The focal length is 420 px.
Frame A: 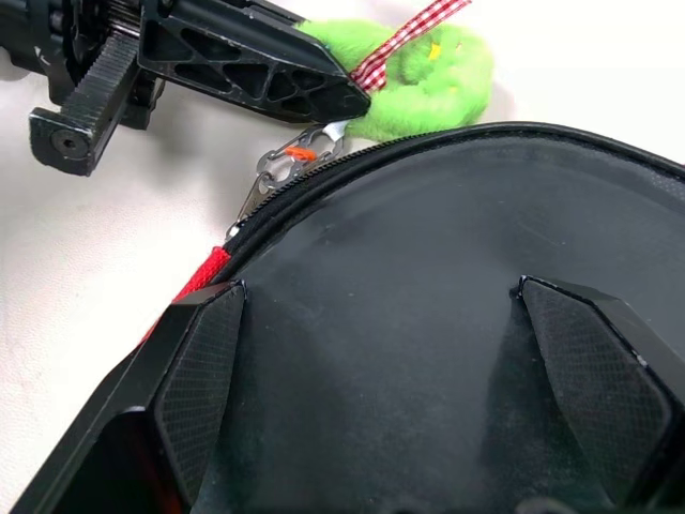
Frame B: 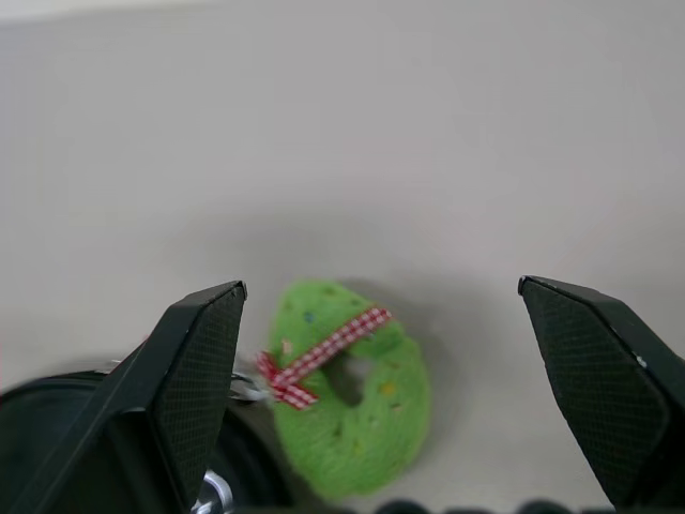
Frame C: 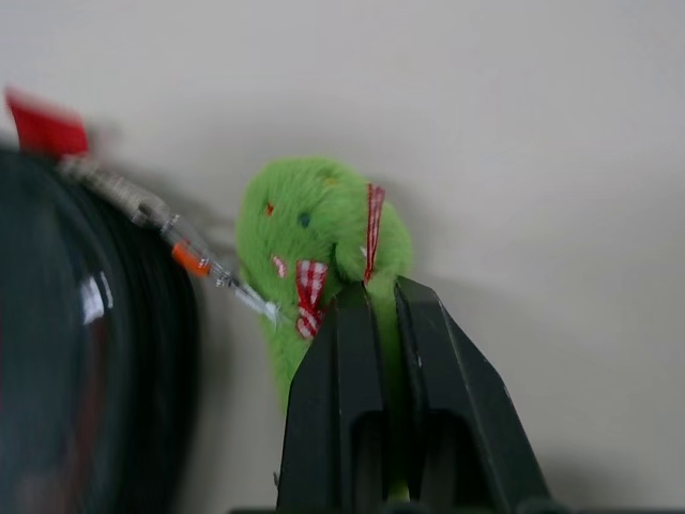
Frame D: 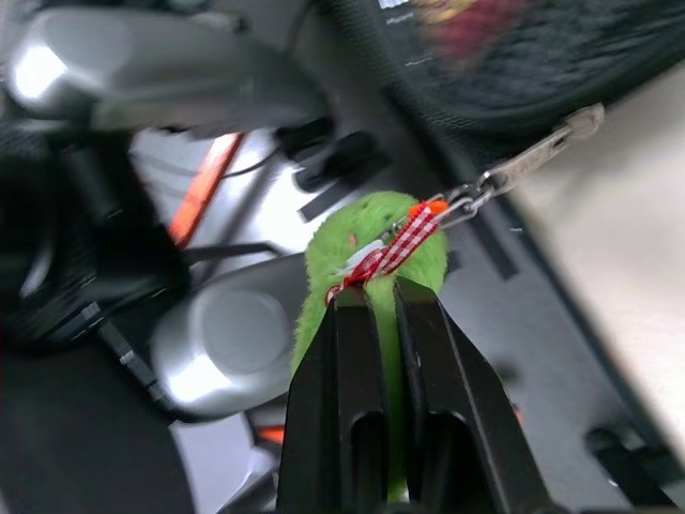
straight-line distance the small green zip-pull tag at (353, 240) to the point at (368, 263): 0.3 in
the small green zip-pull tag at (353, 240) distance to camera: 3.9 in
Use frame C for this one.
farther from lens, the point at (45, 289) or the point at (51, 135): The point at (51, 135)
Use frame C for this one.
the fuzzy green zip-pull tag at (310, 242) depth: 3.9 in
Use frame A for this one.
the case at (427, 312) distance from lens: 4.1 in
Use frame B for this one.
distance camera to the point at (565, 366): 3.3 in
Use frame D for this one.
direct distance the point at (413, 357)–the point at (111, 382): 9.8 in
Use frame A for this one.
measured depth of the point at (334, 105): 5.3 in
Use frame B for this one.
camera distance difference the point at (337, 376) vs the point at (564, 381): 3.2 in
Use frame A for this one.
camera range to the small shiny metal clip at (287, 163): 5.1 in
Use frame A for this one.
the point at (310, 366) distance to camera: 3.8 in
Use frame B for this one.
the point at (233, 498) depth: 5.7 in
